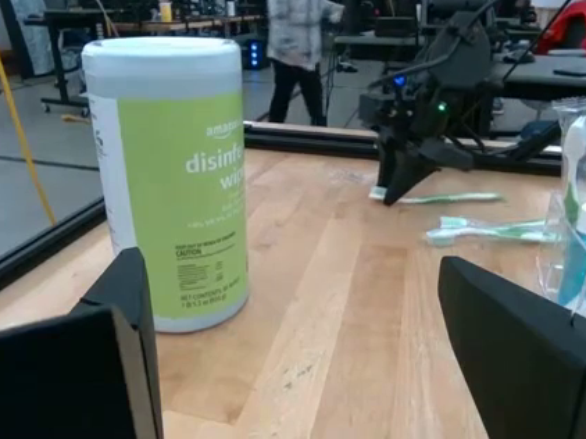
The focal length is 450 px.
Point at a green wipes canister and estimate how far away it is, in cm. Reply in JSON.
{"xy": [163, 82], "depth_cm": 27.2}
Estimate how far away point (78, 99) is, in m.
4.377
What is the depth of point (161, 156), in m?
0.290
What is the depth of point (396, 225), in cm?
52.7
